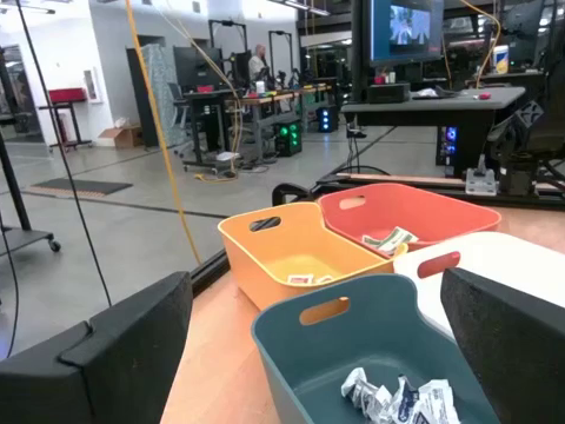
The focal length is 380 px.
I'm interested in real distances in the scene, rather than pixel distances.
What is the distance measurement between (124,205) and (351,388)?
293.3 cm

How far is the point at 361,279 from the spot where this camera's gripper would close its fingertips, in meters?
0.225

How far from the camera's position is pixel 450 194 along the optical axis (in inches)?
28.88

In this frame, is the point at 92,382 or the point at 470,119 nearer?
the point at 92,382

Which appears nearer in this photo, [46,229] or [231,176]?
[46,229]

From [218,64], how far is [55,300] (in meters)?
2.993

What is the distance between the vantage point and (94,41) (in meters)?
4.482

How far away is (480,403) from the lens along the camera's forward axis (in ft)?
0.866

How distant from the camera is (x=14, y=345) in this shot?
1.475 metres

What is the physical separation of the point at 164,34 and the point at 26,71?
1.585 meters

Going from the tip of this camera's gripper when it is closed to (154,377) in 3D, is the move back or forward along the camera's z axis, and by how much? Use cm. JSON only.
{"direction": "back", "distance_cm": 2.8}

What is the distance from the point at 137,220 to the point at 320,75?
9.769 feet

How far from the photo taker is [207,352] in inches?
14.85

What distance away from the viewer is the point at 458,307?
0.320 ft

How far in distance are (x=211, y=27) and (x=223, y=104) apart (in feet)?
3.756

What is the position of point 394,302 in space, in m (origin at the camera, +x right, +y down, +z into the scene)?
(0.096, 0.077, 0.326)

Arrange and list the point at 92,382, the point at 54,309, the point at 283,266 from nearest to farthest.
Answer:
the point at 92,382
the point at 283,266
the point at 54,309

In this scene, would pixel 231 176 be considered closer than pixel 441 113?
No

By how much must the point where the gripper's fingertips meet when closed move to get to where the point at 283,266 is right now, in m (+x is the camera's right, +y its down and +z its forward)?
(-0.008, 0.054, 0.408)

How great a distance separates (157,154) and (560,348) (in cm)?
482.0

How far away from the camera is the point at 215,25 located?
14.646 feet

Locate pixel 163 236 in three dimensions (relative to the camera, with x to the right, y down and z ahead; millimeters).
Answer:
(-735, 149, 2336)

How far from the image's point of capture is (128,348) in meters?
0.071

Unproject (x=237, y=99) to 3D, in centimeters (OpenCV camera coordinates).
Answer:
(-43.6, -108.2, 367.7)

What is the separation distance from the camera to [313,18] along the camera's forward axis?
4.526 meters

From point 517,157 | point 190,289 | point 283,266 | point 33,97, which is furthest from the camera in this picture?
point 33,97

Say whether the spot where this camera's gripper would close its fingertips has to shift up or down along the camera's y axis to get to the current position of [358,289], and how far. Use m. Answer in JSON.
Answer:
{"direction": "down", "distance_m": 0.045}
